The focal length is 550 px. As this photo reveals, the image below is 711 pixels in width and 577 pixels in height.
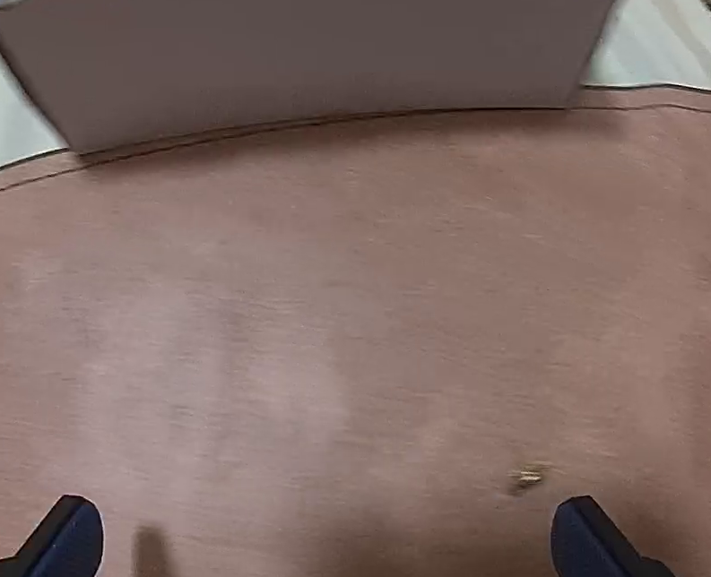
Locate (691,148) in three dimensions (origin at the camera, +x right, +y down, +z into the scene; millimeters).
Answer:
(129, -56, 178)

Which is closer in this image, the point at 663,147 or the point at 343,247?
the point at 343,247

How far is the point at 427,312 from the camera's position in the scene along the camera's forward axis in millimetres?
149

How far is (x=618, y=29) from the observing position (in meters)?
0.204

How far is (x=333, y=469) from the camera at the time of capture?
0.131m

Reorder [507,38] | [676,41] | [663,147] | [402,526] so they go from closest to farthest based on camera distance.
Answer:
[402,526] → [507,38] → [663,147] → [676,41]

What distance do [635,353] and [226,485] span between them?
120 mm

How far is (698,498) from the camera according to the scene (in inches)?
5.03

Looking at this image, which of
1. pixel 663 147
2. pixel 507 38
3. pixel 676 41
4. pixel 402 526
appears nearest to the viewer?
pixel 402 526

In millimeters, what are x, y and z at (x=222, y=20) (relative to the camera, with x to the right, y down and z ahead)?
(-34, -72, 131)

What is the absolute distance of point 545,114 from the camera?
0.592ft

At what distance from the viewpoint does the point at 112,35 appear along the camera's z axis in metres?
0.127

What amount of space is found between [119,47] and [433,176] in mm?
100

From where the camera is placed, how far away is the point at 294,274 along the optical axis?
153 mm

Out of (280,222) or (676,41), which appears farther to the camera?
(676,41)

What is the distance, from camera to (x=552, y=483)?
0.428 ft

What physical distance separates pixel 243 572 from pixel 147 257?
0.093 metres

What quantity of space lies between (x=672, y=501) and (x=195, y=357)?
140 millimetres

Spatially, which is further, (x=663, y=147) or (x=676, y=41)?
(x=676, y=41)

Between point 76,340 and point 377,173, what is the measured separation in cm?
10.3

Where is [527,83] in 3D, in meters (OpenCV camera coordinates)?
(0.057, -0.069, 0.169)

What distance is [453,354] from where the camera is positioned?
14.4 cm

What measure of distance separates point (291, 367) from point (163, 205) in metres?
0.067
